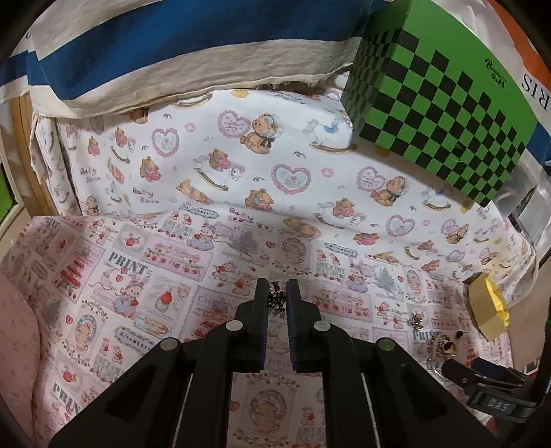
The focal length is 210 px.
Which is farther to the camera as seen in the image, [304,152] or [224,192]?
[224,192]

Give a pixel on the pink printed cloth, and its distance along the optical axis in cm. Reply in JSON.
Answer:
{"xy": [165, 262], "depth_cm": 18.6}

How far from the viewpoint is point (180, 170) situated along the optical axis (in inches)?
7.94

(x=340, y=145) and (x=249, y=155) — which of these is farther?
(x=249, y=155)

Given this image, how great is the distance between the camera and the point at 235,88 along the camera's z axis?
0.149 m

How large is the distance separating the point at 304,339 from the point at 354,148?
0.497 feet

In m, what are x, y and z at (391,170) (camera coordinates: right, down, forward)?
(0.105, -0.053, 0.164)

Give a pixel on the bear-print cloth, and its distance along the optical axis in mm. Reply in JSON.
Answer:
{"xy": [241, 152], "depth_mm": 180}

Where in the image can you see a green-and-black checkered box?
(437,97)

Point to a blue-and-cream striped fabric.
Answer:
[172, 45]

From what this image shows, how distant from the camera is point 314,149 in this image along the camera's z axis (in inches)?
6.55

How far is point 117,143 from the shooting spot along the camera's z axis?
184mm

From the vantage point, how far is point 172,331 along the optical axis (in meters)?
0.144

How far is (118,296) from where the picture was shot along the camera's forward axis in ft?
0.491

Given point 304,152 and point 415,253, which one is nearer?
point 304,152

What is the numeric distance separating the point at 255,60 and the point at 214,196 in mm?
145

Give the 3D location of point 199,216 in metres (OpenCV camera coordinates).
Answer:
(-0.087, -0.015, 0.235)

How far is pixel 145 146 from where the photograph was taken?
7.18 inches

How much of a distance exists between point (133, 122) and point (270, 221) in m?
0.192

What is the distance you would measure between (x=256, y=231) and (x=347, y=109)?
6.34 inches

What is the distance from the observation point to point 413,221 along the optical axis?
19.5cm
